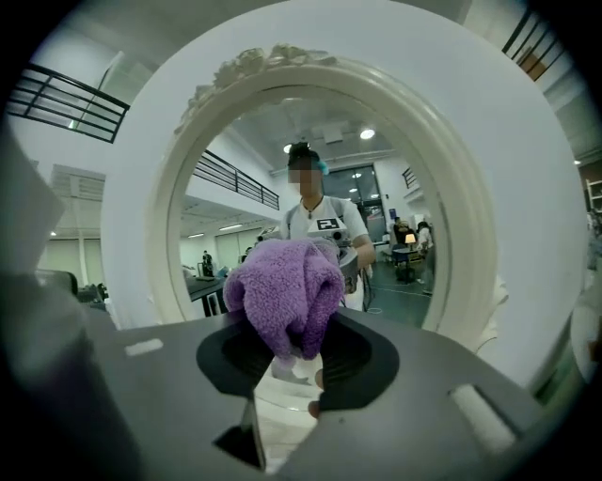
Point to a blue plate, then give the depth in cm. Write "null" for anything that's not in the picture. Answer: null
From where this photo was taken, how far away is the cloth? Write "null" for anything that's not in the picture. Answer: approx. 7 centimeters
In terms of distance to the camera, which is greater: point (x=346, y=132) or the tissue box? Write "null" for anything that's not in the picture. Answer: null
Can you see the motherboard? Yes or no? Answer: no
Tell me the distance from the viewpoint to point (x=330, y=285). Answer: approx. 8 centimeters
